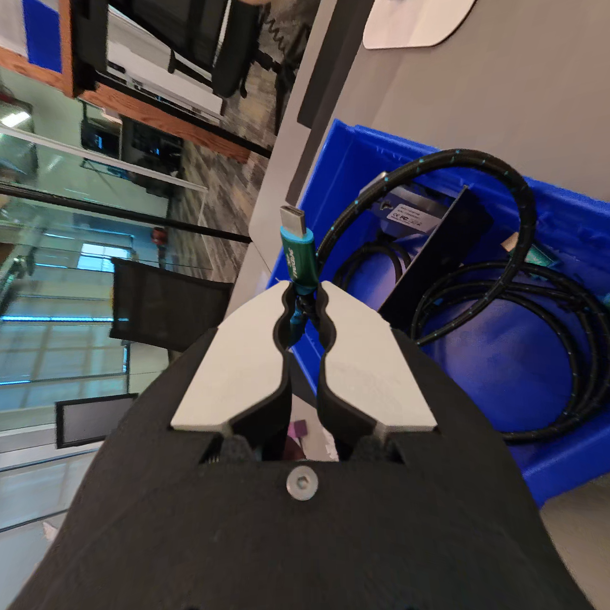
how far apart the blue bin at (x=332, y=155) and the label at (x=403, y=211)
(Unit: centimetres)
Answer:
~10.2 cm
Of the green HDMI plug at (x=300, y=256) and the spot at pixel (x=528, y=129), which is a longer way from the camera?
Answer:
The spot at pixel (x=528, y=129) is more distant.
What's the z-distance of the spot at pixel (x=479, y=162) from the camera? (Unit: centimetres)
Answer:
The depth is 10.6 cm.
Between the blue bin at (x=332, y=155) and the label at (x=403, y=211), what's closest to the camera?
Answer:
The label is closer.
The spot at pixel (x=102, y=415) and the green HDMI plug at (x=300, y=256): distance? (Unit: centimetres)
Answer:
Close to 158.2 cm.
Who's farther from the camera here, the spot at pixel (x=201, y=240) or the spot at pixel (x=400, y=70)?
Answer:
The farther one is the spot at pixel (x=201, y=240).
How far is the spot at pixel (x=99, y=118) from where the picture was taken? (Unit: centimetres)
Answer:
Estimated at 484.4 cm.
